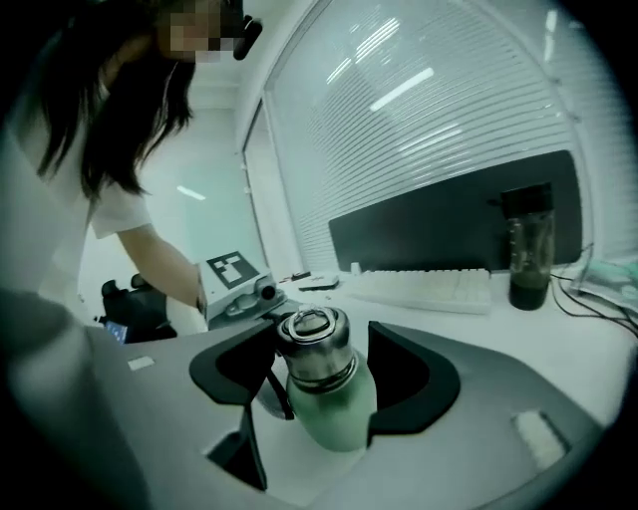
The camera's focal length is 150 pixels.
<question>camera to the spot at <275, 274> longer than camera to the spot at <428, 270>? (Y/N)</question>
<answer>Y.</answer>
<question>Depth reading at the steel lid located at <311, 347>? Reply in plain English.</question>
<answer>74 millimetres from the camera.</answer>
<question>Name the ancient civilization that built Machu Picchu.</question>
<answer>The Inca</answer>
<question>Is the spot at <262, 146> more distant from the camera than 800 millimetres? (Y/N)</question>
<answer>Y.</answer>
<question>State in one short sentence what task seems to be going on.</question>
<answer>The gripper seems to be grasping or releasing a green bottle on a desk.</answer>
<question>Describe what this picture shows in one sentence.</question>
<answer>A fisheye view shows a gripper with black fingers around a light green bottle with a metal lid on a white desk, with a keyboard, a monitor, a dark-capped clear bottle and a person holding a device with a black-and-white marker nearby.</answer>
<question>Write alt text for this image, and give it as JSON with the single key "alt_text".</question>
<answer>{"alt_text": "Wide-angle view of black gripper fingers on either side of a green bottle with a metal lid, on a white desk with a keyboard and monitor, while a long-haired person stands at the left."}</answer>
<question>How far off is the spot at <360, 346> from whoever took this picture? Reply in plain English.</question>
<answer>That's 218 millimetres.</answer>
